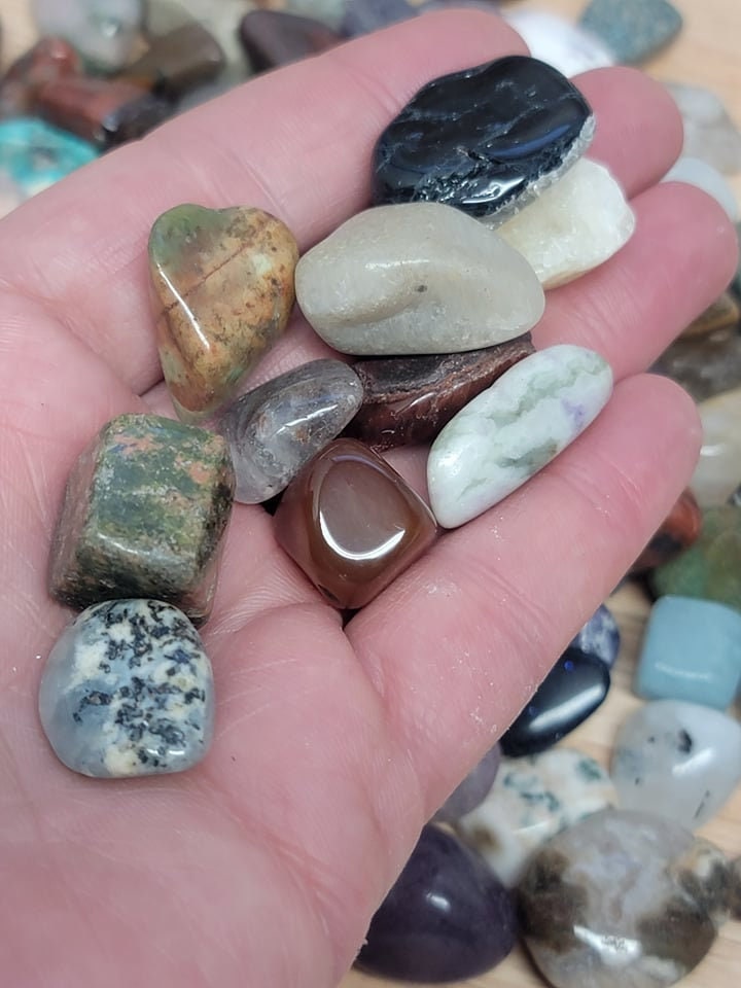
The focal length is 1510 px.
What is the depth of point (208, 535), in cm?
18.1
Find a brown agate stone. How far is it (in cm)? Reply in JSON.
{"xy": [425, 390], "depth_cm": 20.3}
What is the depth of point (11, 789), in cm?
16.5
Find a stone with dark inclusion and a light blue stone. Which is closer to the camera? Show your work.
Stone with dark inclusion: pixel (484, 138), depth ≈ 21.1 cm
Light blue stone: pixel (128, 692), depth ≈ 16.9 cm
Compare the depths: 16.9 < 21.1
Closer: light blue stone
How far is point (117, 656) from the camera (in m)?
0.171
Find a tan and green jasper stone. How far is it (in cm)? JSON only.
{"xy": [217, 297], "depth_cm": 20.1}
